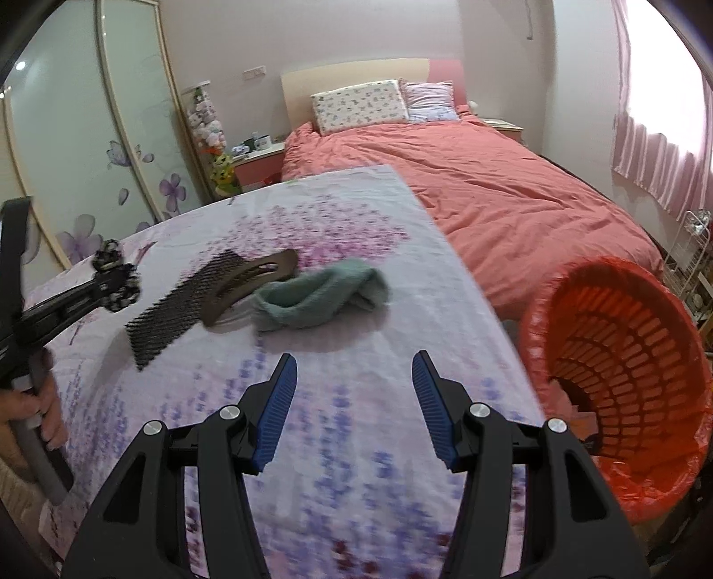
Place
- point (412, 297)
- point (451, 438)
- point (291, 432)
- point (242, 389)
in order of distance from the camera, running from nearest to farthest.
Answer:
point (451, 438) < point (291, 432) < point (242, 389) < point (412, 297)

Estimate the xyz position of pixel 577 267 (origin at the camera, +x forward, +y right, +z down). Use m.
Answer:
(0.220, 0.232, -0.024)

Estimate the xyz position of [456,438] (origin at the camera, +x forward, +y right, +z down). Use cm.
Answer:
(6.7, 2.9, 4.2)

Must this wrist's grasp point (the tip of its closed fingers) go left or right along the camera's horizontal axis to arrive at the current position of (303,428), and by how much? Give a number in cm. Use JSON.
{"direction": "left", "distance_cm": 3.3}

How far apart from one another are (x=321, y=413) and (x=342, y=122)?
6.426 ft

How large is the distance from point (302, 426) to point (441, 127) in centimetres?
197.0

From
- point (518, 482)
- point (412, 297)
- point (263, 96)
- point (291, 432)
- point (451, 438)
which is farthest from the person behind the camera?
point (263, 96)

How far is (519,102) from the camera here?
1871 millimetres

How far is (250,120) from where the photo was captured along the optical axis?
5.851 ft

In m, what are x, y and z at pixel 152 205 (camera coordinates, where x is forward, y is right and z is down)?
(1.296, -1.266, -0.528)

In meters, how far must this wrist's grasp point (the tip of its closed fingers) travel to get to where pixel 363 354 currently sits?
0.052

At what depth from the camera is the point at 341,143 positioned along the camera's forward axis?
147.4 centimetres

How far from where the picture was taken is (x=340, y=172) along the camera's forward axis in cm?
42.5

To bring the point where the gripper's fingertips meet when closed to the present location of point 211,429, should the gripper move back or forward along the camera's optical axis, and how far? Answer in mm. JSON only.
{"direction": "back", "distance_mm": 67}

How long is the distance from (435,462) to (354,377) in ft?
0.242

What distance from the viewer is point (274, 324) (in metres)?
0.198

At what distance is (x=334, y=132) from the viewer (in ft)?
5.489

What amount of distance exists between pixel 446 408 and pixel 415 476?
74 mm

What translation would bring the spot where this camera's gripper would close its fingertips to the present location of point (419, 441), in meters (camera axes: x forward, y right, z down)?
(0.004, 0.033, 0.047)

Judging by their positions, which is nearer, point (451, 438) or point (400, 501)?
point (451, 438)

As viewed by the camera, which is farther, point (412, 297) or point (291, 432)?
point (412, 297)

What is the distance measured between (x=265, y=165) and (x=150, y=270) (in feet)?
5.660

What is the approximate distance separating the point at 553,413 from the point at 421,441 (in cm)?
9.3

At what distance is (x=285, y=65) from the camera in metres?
1.526

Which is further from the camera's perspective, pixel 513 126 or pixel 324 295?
pixel 513 126

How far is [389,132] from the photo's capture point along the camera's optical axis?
155.9 centimetres

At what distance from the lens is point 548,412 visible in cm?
13.3
